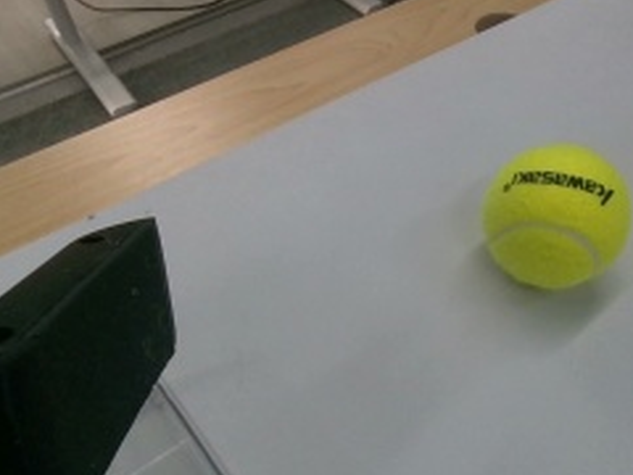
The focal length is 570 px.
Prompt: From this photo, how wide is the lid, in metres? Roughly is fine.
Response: This photo doesn't show any lid.

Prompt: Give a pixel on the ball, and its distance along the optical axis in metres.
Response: 557,217, 0.24 m

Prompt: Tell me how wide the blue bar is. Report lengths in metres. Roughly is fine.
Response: I don't see a blue bar.

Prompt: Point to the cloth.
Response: I don't see any cloth in this image.

